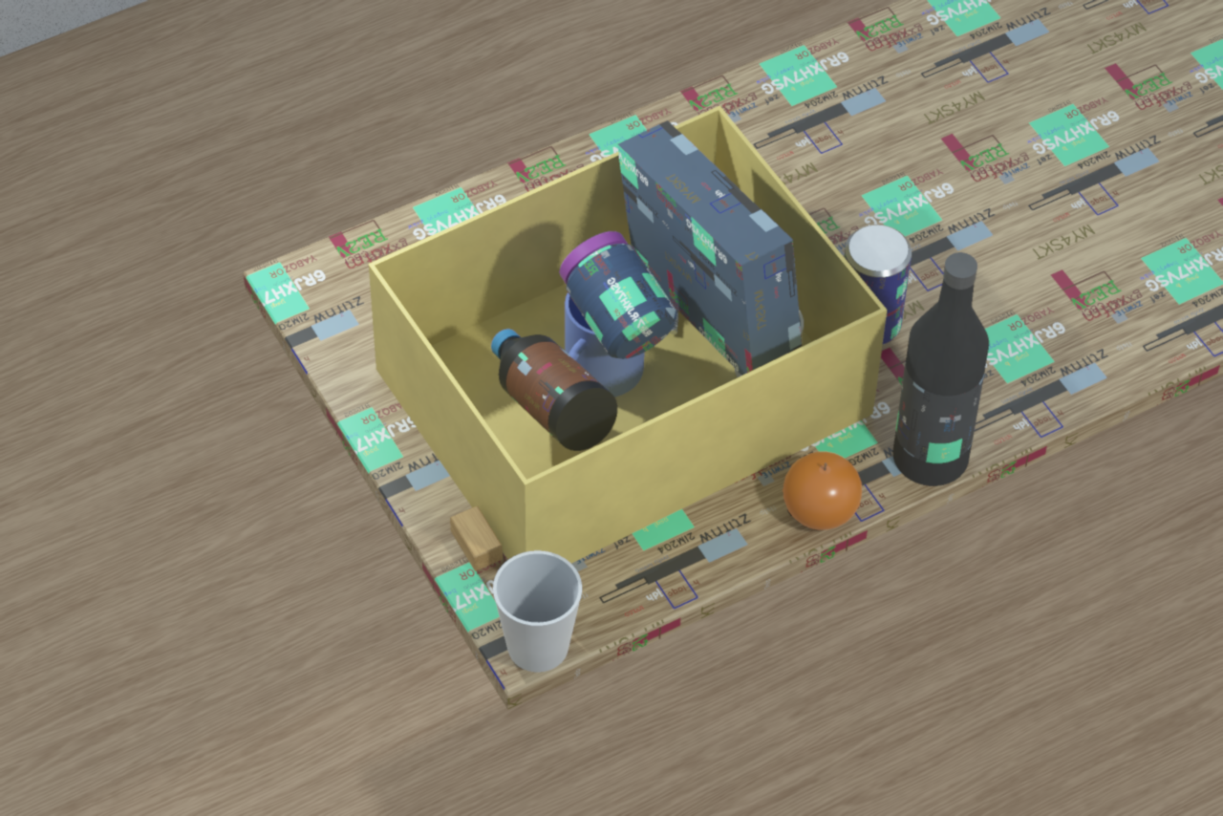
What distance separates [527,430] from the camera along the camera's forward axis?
326.6 cm

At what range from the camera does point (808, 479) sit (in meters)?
3.158

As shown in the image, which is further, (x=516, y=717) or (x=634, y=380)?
(x=516, y=717)

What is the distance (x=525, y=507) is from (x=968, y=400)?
437mm

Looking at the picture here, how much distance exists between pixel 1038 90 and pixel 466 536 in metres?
0.847

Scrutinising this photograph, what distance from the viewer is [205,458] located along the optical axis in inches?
170.33

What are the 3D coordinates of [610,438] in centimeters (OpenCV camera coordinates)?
(-0.1, 3.0, 326.2)

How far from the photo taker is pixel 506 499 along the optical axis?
3.096 meters

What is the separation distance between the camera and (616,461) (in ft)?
10.113

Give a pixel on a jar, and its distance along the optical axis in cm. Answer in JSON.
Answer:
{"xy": [617, 295], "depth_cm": 314.2}

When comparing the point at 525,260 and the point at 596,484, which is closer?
the point at 596,484

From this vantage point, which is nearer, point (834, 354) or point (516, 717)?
point (834, 354)

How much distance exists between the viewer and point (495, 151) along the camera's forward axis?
4643 mm

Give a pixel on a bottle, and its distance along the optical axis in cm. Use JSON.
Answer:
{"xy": [942, 382], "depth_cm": 310.0}

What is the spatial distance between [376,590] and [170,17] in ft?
3.419

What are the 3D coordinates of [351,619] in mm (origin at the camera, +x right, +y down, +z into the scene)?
(-330, 269, 4182)

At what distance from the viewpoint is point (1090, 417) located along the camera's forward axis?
3.289 meters

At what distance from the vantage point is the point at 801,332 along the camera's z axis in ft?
10.654

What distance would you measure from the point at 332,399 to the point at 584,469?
1.134 ft
